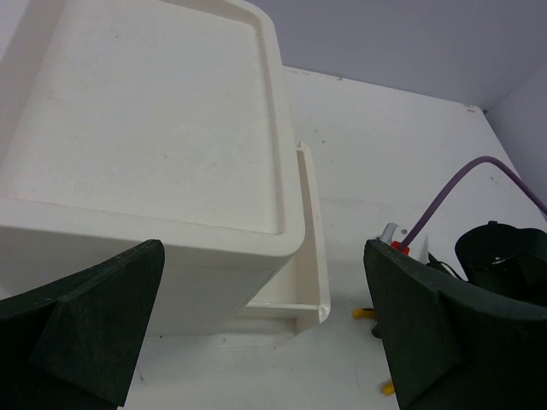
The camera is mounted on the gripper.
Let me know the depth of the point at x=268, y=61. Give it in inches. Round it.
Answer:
12 inches
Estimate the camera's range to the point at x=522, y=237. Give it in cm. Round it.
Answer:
28 centimetres
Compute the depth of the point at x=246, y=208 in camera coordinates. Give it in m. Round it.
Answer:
0.22 metres
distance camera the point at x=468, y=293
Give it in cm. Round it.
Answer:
8 centimetres
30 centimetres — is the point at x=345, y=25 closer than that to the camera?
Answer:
no
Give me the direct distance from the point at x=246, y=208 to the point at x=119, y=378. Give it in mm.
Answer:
128 millimetres
